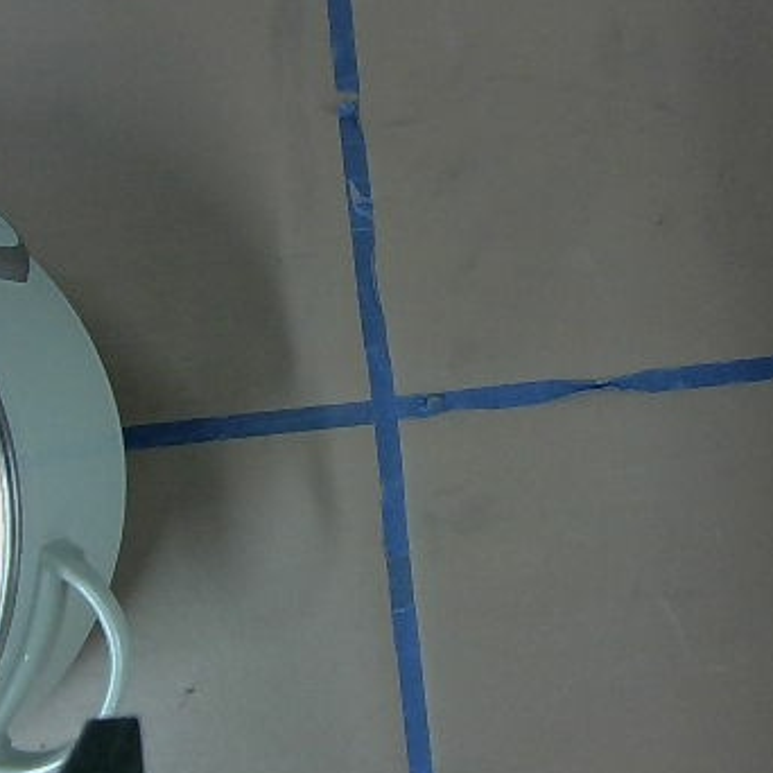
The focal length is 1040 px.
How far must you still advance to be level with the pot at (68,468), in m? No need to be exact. ~0.19 m.
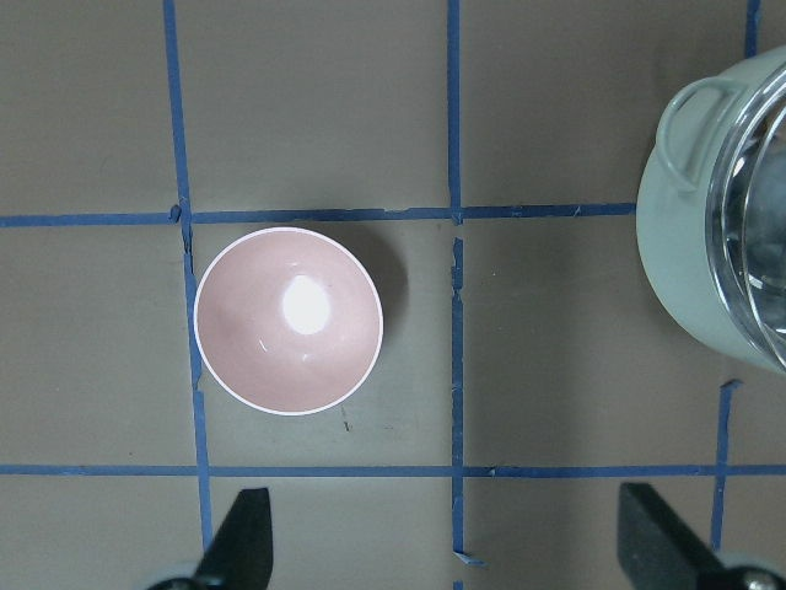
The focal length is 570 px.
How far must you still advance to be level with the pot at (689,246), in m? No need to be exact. ~0.23 m.
